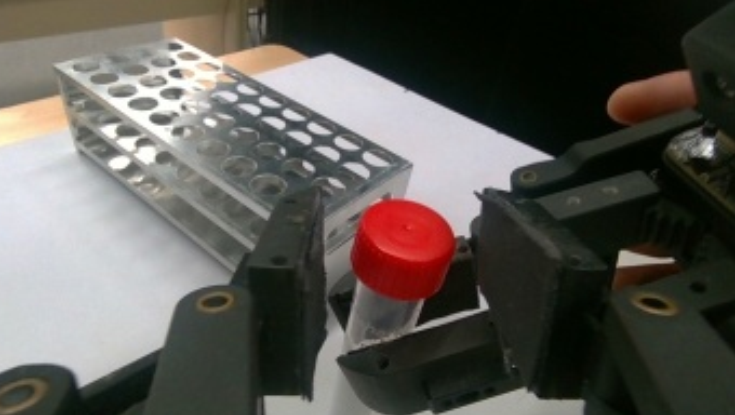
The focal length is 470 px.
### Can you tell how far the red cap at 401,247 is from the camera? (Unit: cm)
9.3 centimetres

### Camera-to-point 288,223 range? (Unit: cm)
9.0 centimetres

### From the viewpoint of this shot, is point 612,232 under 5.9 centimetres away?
No

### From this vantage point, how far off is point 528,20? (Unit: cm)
103.0 centimetres

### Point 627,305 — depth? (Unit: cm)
7.0 centimetres

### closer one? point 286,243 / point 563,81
Point 286,243

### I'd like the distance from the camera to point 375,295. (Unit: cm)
9.9 centimetres

